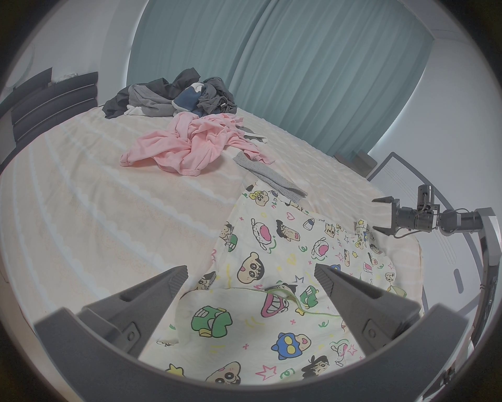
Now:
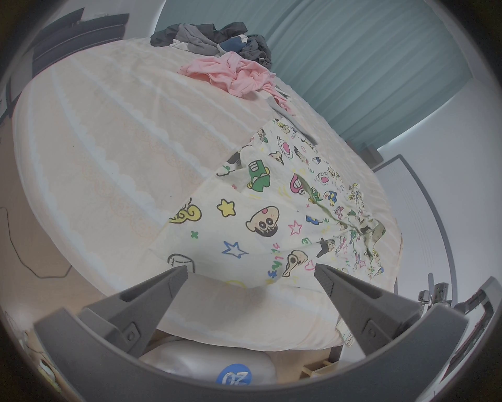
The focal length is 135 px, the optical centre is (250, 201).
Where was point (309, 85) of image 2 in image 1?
[285, 111]
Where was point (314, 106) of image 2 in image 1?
[294, 130]
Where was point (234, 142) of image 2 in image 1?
[189, 271]
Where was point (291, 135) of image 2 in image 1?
[272, 204]
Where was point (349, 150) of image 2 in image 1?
[342, 167]
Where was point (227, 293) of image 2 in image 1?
out of view
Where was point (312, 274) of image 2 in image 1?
hidden
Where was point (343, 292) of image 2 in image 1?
on the gripper
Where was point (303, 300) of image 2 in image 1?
out of view
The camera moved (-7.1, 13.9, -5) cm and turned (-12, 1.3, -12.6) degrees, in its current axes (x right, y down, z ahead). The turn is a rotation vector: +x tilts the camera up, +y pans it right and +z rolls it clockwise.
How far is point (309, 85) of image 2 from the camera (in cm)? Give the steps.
In image 1: (285, 111)
Lens distortion: too large to triangulate
Depth by eye ≈ 103.6 cm
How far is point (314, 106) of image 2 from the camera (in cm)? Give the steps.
In image 1: (294, 130)
Lens distortion: too large to triangulate
Depth by eye ≈ 117.8 cm
